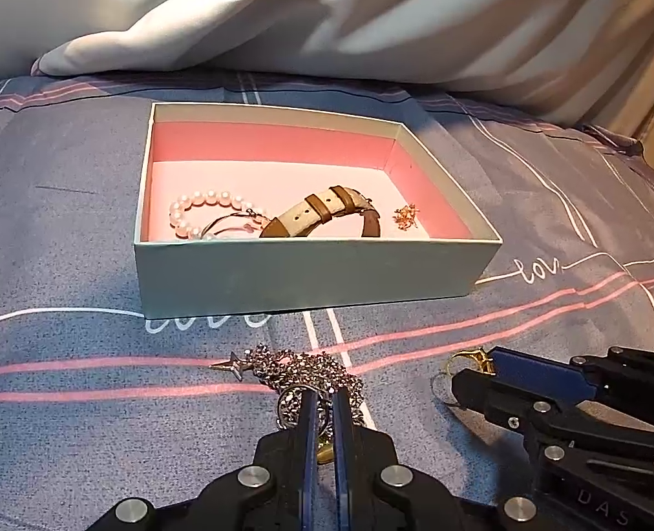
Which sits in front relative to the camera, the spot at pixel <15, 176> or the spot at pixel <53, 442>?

spot at pixel <53, 442>

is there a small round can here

Nope.

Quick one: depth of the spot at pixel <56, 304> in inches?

6

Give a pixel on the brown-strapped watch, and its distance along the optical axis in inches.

<326, 212>, 7 inches

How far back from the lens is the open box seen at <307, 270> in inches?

7

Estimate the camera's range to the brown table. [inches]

Not found.

